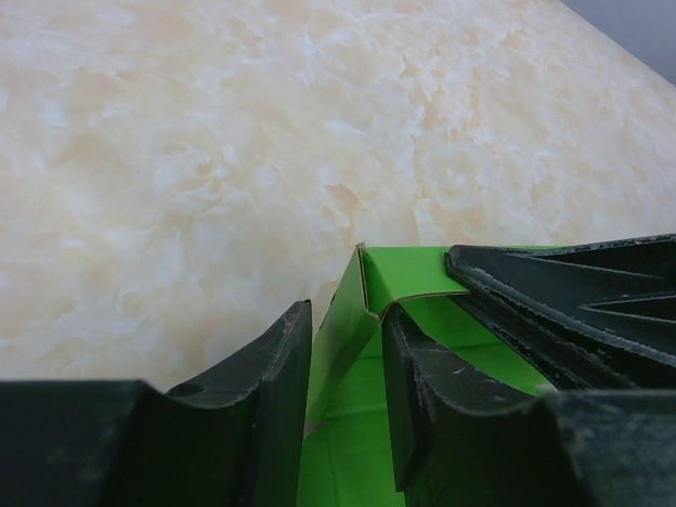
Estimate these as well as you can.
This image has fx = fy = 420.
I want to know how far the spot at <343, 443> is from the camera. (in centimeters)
16.9
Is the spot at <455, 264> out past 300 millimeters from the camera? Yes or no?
no
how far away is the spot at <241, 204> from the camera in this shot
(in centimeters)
21.2
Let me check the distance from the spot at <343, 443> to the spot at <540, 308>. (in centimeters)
10.0
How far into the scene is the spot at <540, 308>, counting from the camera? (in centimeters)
10.9
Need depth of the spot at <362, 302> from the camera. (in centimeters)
12.2
